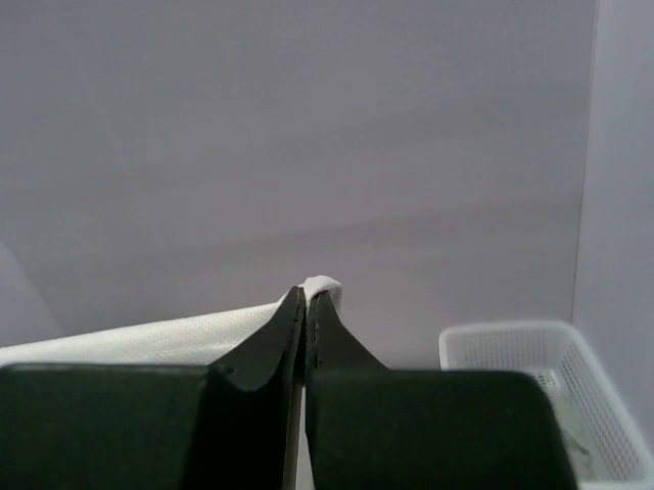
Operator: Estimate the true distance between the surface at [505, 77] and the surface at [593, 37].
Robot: 12.2 cm.
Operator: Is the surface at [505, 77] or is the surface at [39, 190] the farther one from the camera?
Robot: The surface at [39, 190].
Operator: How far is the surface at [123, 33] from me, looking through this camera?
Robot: 64.4 cm.
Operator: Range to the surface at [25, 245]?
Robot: 90.8 cm.
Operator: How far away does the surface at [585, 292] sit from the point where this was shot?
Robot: 71.5 cm.
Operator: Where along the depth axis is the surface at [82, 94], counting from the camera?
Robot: 70.6 cm.
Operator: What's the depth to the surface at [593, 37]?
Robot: 56.5 cm.
